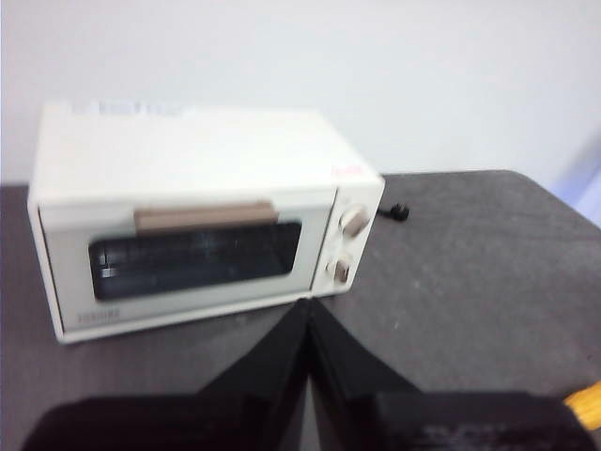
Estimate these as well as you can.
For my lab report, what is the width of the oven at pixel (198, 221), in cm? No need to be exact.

approximately 35cm

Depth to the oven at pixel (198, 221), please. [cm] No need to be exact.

approximately 40cm

